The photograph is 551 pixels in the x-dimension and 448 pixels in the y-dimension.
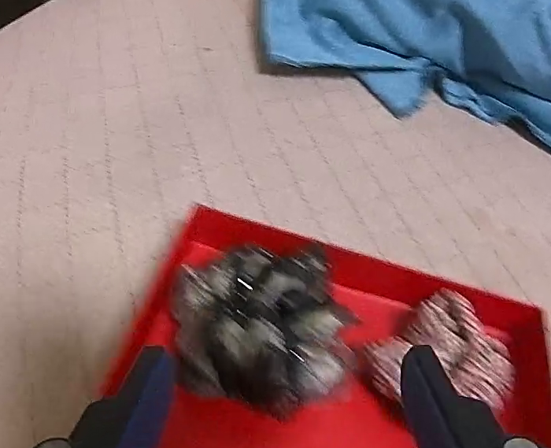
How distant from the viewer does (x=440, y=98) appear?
1.659 feet

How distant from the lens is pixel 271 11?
1.576 ft

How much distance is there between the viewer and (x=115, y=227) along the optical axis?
1.021 ft

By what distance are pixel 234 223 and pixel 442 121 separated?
0.952 ft

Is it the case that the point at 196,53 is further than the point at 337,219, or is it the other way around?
the point at 196,53

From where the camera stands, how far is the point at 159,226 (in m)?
0.319

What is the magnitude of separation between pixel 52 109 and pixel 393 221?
0.308 m

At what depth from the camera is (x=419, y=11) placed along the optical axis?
47.7 cm

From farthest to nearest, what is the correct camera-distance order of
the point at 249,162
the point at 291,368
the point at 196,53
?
the point at 196,53 → the point at 249,162 → the point at 291,368

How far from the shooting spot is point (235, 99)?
1.421ft

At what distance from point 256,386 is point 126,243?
5.53 inches

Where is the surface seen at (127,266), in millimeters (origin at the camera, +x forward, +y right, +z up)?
(291, -92, -26)

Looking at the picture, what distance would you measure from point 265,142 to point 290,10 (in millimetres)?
203

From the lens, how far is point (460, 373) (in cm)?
23.9

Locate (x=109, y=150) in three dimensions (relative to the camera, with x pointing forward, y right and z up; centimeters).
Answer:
(36.4, -13.2, 5.8)

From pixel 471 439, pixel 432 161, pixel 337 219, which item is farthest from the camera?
pixel 432 161

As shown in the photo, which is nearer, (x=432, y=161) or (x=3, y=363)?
(x=3, y=363)

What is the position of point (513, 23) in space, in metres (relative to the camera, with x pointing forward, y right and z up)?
(0.441, 0.254, 0.217)

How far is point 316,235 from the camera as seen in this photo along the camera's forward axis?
334 mm

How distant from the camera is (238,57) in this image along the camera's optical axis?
1.581 ft

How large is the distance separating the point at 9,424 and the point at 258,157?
0.875 ft

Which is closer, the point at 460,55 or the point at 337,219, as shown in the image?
the point at 337,219

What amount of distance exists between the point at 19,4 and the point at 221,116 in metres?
0.751
